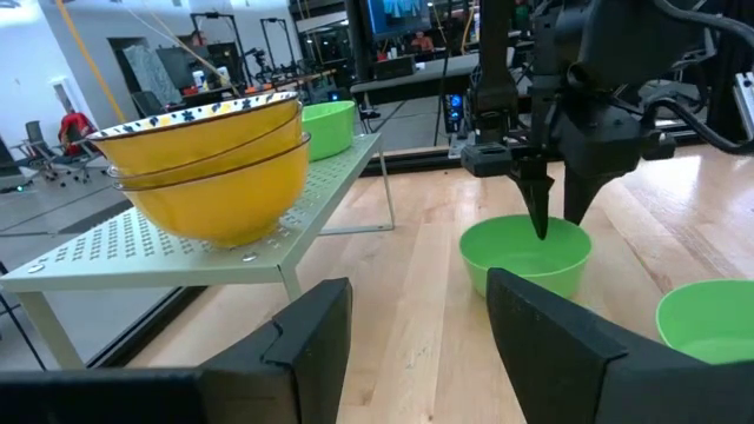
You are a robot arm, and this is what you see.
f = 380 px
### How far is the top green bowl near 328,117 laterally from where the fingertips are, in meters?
Approximately 0.067m to the left.

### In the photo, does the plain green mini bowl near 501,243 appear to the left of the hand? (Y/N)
N

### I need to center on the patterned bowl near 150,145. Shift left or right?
Confirmed: left.

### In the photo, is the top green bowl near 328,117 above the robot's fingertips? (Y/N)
Y.

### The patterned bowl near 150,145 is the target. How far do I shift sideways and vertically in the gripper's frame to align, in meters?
It's 0.121m to the left and 0.025m up in the gripper's frame.

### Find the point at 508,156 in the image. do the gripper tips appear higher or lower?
In the image, the gripper tips appear lower than the point at 508,156.

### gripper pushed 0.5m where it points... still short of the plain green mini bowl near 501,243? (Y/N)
N

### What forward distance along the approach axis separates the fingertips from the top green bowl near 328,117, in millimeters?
326mm more.

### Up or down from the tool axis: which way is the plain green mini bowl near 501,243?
It's down in the gripper's frame.

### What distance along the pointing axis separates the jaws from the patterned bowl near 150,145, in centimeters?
8.6cm in the pointing direction.

